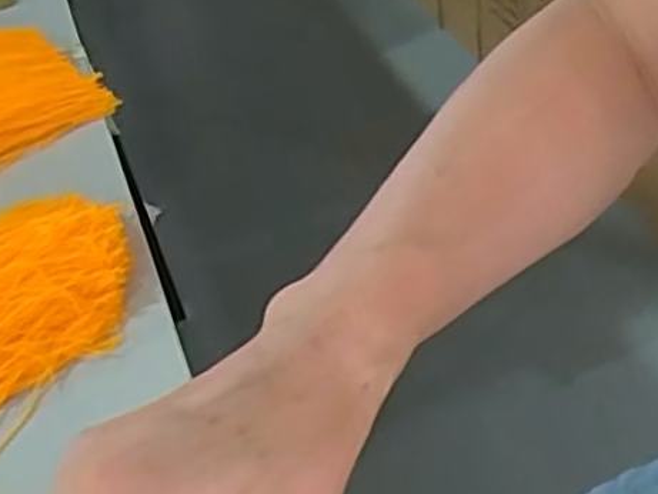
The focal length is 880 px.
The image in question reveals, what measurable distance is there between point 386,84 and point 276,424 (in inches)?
63.46

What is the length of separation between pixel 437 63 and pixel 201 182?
577 mm

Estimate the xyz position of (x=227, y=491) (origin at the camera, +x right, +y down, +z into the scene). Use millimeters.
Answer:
(-28, 68, 250)

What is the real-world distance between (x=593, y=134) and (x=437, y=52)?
1.597 metres

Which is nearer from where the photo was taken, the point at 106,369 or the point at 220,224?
the point at 106,369

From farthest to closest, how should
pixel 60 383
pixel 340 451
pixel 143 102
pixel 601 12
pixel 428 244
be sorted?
pixel 143 102
pixel 60 383
pixel 601 12
pixel 428 244
pixel 340 451

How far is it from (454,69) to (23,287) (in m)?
1.529

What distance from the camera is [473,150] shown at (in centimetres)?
33.9

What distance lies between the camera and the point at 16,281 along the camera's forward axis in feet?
1.594

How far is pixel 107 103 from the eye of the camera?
64.1cm

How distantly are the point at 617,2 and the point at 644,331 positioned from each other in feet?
3.562

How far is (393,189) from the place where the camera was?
0.332m

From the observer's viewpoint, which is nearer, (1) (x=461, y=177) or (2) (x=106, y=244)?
(1) (x=461, y=177)

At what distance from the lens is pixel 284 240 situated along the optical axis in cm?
177.6

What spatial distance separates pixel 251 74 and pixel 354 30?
246 mm

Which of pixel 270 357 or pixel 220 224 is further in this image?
pixel 220 224

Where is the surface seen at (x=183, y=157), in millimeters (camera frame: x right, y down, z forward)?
(-278, -172, 1701)

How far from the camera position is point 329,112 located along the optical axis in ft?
5.820

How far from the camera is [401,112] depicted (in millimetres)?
1859

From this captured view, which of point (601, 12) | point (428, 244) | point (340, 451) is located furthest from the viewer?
point (601, 12)

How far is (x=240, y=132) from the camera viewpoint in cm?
172.6

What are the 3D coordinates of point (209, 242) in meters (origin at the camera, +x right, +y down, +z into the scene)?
(-0.232, -0.011, 1.733)

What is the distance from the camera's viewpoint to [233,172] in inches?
68.22
